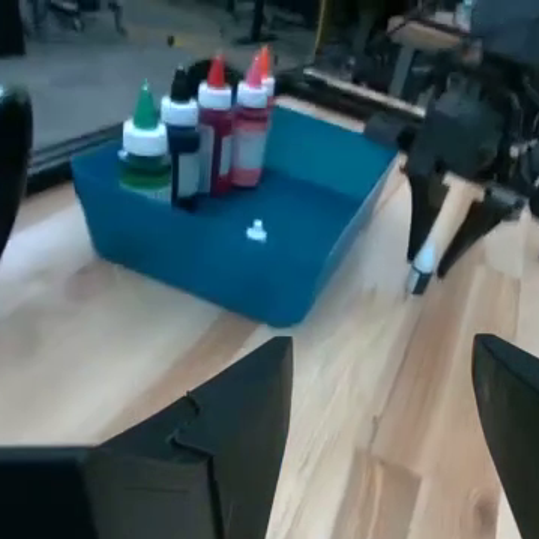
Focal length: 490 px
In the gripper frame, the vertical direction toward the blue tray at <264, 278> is down.
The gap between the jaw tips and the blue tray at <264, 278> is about 21.0 cm.
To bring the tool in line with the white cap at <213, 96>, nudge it left.
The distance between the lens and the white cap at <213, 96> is 41.0 cm.
